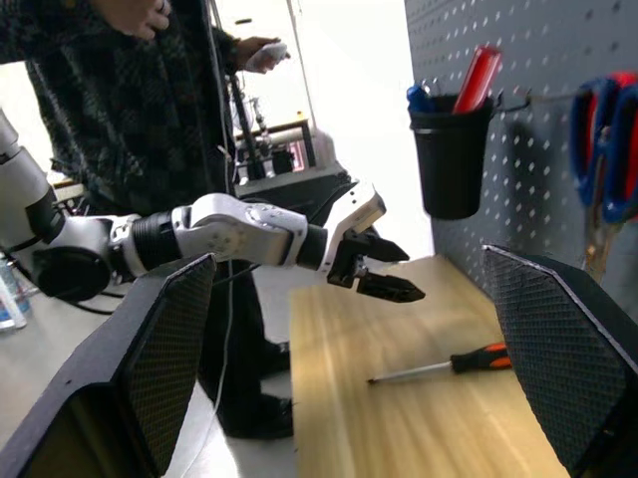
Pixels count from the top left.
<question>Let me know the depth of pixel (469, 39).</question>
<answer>43.2 centimetres</answer>
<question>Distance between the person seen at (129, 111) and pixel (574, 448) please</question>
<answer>84.3 centimetres</answer>
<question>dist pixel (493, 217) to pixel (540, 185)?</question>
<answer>11.1 centimetres</answer>
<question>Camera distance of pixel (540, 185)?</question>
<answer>37.0 centimetres</answer>
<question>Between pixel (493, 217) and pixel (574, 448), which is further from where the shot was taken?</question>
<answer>pixel (493, 217)</answer>
